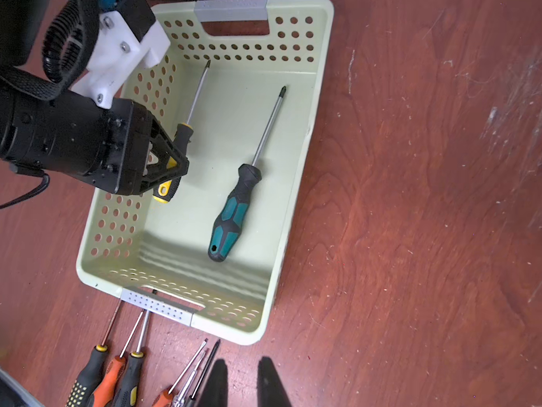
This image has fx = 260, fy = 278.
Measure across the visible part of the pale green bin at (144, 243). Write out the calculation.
Physical size ≈ 29.0 cm
Edge pixels: (166, 316), (238, 36)
Apparent size = √((238 - 166)² + (316 - 36)²) = 289 px
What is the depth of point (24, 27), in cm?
13.7
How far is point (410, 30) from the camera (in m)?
0.286
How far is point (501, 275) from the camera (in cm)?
23.8
